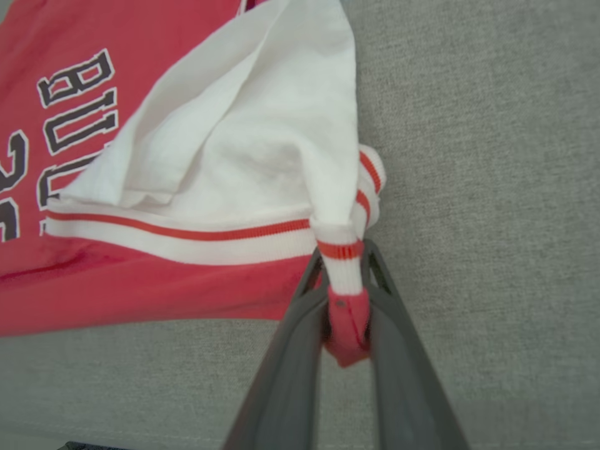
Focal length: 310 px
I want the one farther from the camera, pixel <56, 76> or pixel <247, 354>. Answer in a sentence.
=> Pixel <56, 76>, it's more distant.
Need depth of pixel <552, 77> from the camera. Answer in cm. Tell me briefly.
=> 10.1 centimetres, roughly.
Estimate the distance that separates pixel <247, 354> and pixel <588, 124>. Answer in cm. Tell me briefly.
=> Looks like 15.7 centimetres.
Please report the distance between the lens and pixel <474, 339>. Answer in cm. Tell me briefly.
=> 10.1 centimetres or so.
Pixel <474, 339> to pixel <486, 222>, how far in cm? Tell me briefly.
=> About 4.1 centimetres.
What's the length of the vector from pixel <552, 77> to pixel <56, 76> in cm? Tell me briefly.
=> Looks like 26.4 centimetres.
